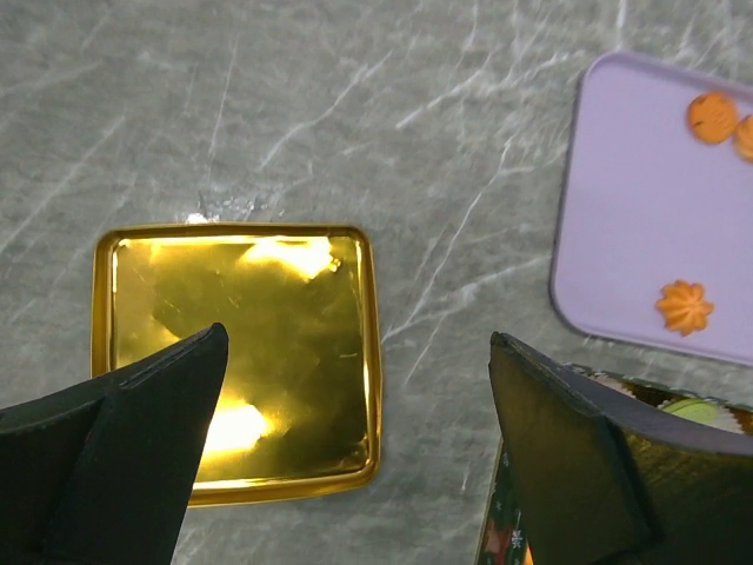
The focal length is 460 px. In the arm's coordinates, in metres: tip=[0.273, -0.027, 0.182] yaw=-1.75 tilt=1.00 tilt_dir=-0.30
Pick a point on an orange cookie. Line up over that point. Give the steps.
Orange cookie: pixel (712, 112)
Spot straight below the gripper: (321, 337)
Gap right in the picture ≈ 0.308 m
Gap up in the picture ≈ 0.183 m
Picture right, in the arm's axes = (cos(yaw), sin(yaw)) = (cos(-1.75), sin(-1.75)) = (-0.178, -0.984)
Picture up, in the arm's axes = (-sin(yaw), cos(yaw)) = (0.984, -0.178)
Move = gap right × picture right + gap up × picture up = 0.308 × (-0.178, -0.984) + 0.183 × (0.984, -0.178) = (0.125, -0.336) m
New position = tip + move = (0.273, -0.027) + (0.125, -0.336) = (0.398, -0.363) m
Length of the move = √(0.125² + (-0.336)²) = 0.358 m
Already lined up (within 0.02 m)? 0.358 ≥ 0.02, so no
